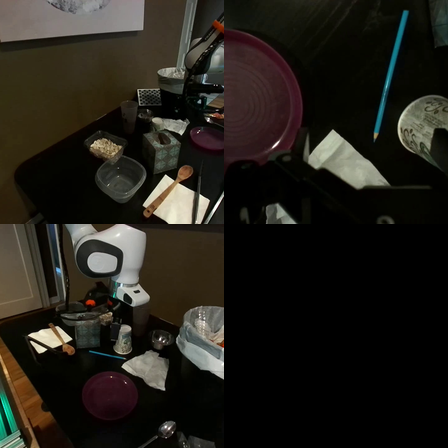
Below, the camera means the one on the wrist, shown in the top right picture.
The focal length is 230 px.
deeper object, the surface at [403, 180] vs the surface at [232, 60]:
surface at [403, 180]
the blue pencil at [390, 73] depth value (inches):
11.7
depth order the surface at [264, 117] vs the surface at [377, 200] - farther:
surface at [264, 117]
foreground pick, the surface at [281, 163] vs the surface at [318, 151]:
surface at [281, 163]
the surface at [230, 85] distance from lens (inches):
11.2
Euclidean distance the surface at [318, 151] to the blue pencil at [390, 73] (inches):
5.5
